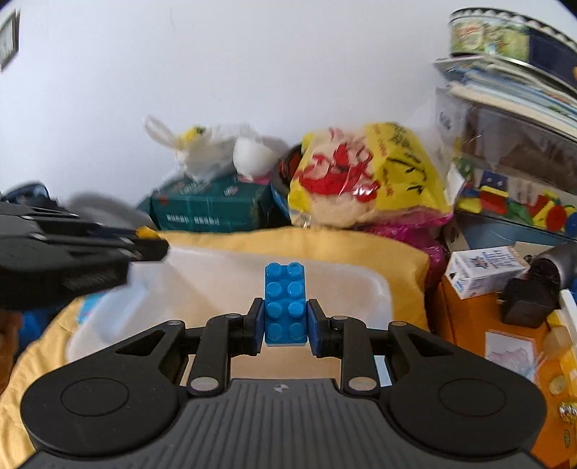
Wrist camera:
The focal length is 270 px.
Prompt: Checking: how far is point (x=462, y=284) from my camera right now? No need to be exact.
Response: 260 mm

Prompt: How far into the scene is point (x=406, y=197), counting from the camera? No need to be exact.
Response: 350 mm

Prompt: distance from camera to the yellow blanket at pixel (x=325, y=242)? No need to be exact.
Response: 409 mm

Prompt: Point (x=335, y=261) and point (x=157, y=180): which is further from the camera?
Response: Point (x=157, y=180)

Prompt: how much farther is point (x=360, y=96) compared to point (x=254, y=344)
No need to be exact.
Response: 395 mm

